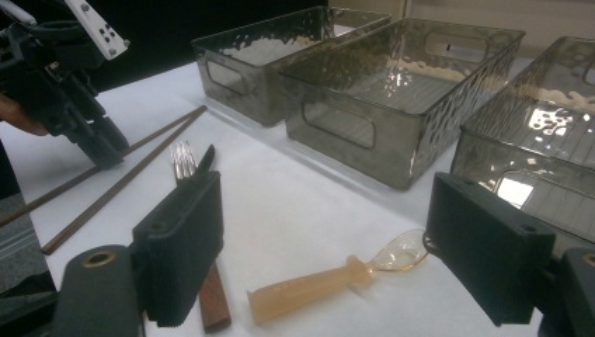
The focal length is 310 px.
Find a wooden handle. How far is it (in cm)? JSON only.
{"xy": [278, 298], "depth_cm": 18.4}
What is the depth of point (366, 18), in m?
0.484
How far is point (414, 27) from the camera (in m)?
0.437
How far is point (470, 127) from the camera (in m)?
0.218
